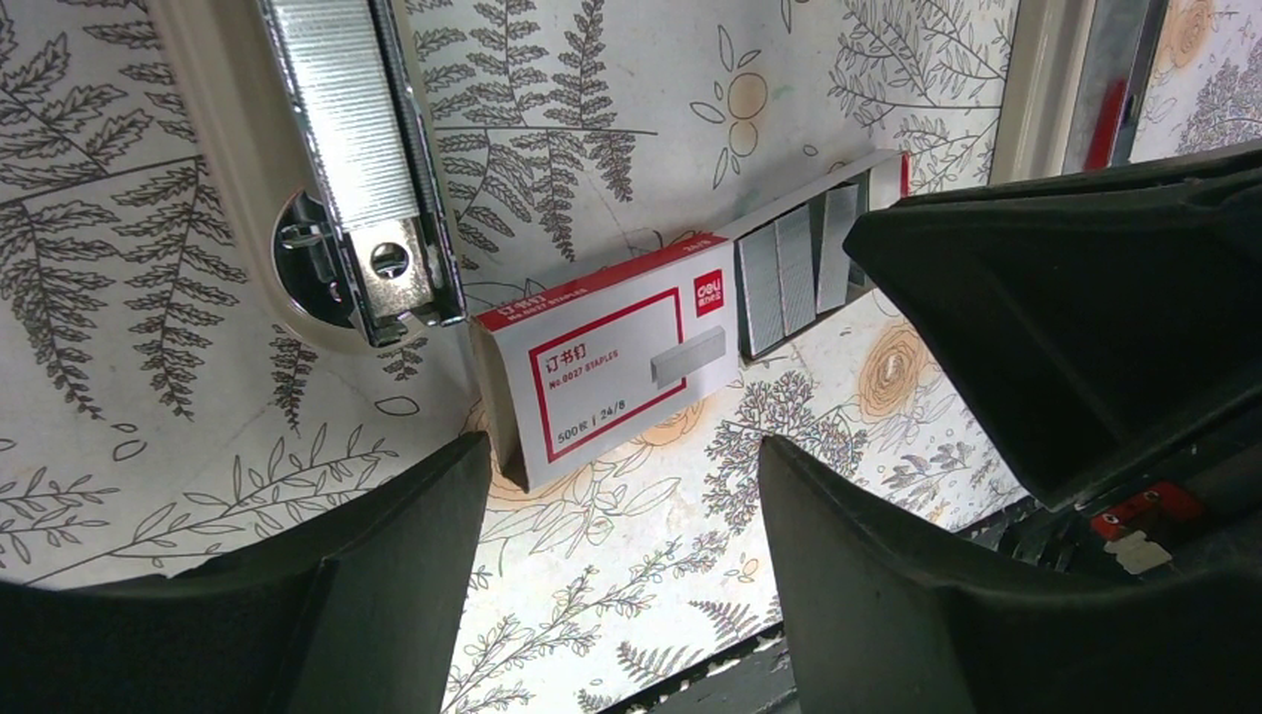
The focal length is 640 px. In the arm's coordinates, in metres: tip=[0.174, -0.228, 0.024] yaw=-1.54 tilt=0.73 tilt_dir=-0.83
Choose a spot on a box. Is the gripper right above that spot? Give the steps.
Box: pixel (606, 350)
Going straight down, the gripper lands at: (624, 444)
Offset right in the picture ≈ -0.005 m
Offset up in the picture ≈ 0.025 m
Picture right, in the arm's axes = (cos(yaw), sin(yaw)) = (cos(-1.54), sin(-1.54)) = (0.031, -1.000)
Picture up, in the arm's axes = (-sin(yaw), cos(yaw)) = (1.000, 0.031)
Move = offset right * picture right + offset up * picture up = -0.005 * (0.031, -1.000) + 0.025 * (1.000, 0.031) = (0.025, 0.006) m
Goal = tip + move = (0.174, -0.228) + (0.025, 0.006) = (0.199, -0.222) m
Length of the move = sqrt(0.025^2 + 0.006^2) = 0.026 m
Lined up (within 0.02 m)? 0.026 >= 0.02, so no
